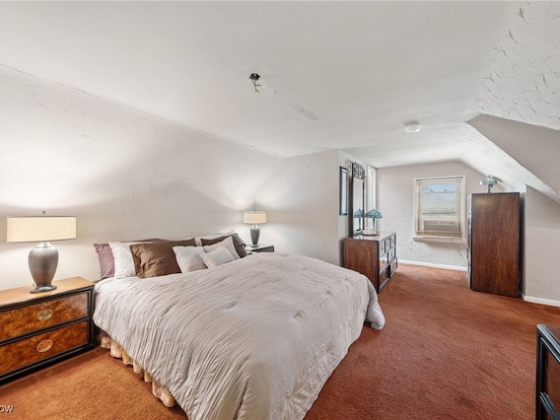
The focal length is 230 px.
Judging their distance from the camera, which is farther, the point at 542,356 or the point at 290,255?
the point at 290,255

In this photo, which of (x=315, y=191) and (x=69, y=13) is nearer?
(x=69, y=13)

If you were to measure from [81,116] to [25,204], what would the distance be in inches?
38.8

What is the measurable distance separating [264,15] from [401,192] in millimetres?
5247

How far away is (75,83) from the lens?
180 centimetres

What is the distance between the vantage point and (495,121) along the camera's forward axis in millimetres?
2626

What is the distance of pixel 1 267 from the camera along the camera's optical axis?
2.01 metres

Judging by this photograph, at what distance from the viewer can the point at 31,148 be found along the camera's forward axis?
1924mm

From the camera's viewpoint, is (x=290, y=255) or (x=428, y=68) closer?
(x=428, y=68)

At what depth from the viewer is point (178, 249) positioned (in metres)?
2.69

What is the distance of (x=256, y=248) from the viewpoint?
409cm

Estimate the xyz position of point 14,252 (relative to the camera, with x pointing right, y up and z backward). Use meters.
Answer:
(-2.44, -0.39, -2.08)

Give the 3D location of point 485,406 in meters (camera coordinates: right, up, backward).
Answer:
(1.36, -1.31, -1.59)

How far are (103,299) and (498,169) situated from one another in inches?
215

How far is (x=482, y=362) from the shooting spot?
2.05 metres

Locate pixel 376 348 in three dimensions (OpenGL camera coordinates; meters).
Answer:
(0.89, -1.29, -2.21)

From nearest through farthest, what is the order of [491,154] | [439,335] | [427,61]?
[427,61] < [439,335] < [491,154]

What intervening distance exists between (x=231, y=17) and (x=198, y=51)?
14.5 inches

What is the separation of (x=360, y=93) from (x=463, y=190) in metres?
4.26

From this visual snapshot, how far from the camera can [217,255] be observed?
2851 mm

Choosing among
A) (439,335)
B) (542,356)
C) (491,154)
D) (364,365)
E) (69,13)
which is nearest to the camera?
(542,356)

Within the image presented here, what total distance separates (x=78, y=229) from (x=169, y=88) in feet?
5.95

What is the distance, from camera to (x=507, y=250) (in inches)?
142
